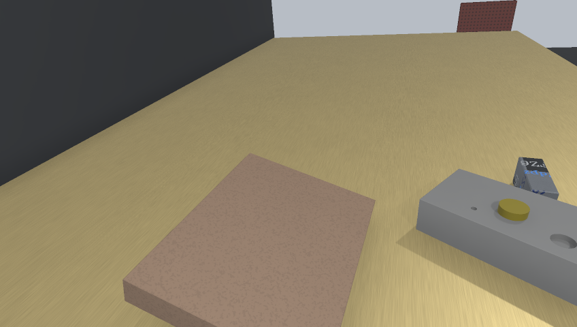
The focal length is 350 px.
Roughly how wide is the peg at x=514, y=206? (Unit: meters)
0.021 m.
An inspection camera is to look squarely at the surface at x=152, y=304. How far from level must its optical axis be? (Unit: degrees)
0°.
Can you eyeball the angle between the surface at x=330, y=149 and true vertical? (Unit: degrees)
90°.
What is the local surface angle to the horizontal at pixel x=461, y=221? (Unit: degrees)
90°.
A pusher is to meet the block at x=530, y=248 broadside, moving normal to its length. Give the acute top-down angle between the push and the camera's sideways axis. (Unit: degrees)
40°.
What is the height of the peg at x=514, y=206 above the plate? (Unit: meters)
0.007 m.
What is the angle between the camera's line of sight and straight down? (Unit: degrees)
62°.
